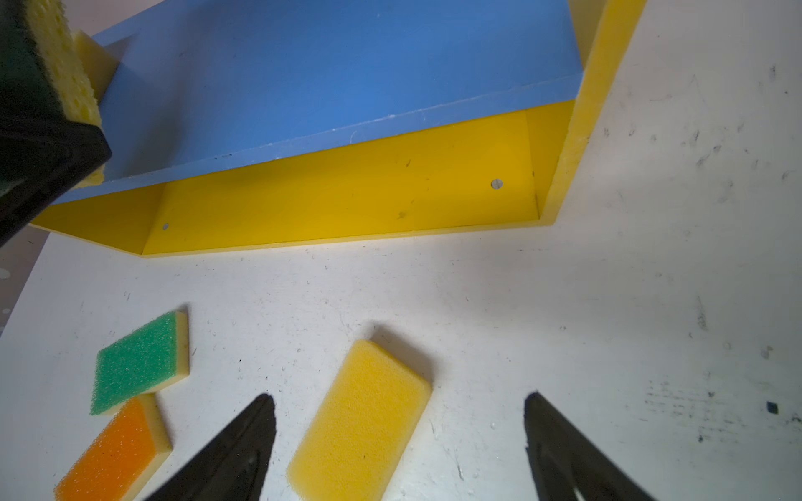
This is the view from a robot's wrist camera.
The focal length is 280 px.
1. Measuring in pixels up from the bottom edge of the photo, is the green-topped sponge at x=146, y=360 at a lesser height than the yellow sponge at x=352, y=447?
no
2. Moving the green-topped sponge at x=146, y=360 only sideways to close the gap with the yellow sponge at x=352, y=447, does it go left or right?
right
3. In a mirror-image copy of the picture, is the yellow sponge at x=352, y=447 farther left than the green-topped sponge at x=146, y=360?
yes
